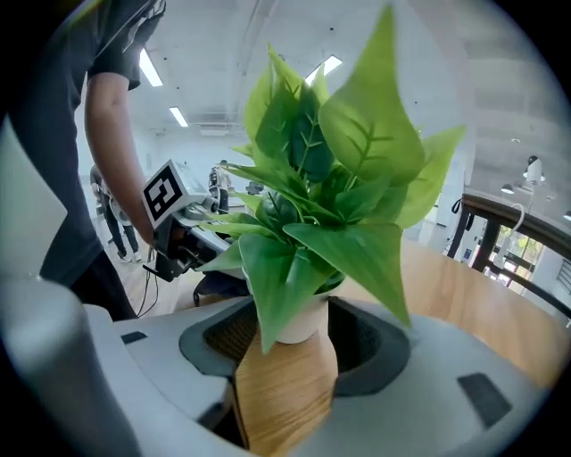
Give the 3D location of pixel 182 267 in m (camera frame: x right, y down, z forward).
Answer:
(-0.171, 0.061, 0.181)

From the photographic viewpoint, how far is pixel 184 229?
16.1 centimetres

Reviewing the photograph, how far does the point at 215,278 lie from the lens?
184 mm

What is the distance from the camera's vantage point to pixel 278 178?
0.126m

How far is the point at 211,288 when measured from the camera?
0.573 feet

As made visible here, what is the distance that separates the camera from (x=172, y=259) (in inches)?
6.64

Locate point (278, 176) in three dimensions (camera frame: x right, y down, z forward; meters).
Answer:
(-0.009, -0.052, 0.126)

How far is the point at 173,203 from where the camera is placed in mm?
150

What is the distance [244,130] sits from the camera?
375.1cm

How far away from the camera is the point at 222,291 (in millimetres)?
178

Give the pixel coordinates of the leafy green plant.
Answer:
(312, 170)
